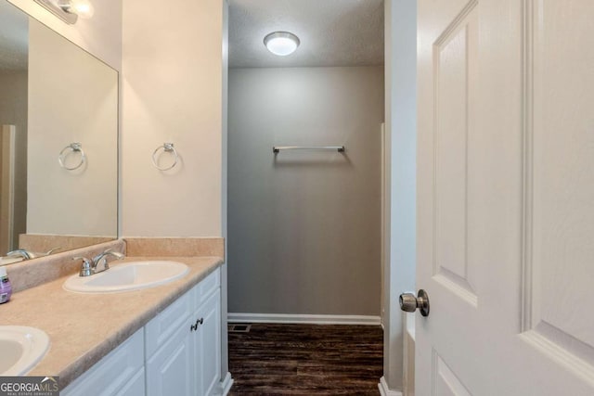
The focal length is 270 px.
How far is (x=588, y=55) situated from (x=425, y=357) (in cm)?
75

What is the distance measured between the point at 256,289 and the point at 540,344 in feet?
8.34

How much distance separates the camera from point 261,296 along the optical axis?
2719 millimetres

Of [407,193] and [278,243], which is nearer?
[407,193]

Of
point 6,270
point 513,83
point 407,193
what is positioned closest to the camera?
point 513,83

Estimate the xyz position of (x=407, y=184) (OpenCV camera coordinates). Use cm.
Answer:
(68, -9, 168)

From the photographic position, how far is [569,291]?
357 mm

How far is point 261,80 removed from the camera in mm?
2713

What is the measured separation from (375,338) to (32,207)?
2.51m

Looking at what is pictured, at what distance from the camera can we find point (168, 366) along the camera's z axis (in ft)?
3.58

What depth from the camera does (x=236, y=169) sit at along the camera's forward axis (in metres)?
2.73

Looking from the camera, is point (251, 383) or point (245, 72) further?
point (245, 72)

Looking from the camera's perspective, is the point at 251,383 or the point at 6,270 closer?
the point at 6,270

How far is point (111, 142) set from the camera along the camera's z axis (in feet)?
5.49

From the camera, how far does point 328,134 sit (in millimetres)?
2680

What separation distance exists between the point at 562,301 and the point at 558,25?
37cm

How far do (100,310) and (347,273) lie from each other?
212 centimetres

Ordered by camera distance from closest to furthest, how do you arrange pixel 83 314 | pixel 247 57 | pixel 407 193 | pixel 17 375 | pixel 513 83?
pixel 513 83
pixel 17 375
pixel 83 314
pixel 407 193
pixel 247 57

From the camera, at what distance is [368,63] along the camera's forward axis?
8.56 feet

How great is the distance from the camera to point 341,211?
8.74 ft

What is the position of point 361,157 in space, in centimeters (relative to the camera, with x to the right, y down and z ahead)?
(62, -39, 266)

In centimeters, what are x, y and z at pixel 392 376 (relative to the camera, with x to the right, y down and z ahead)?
(59, 110, 170)

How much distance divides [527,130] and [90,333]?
109 cm
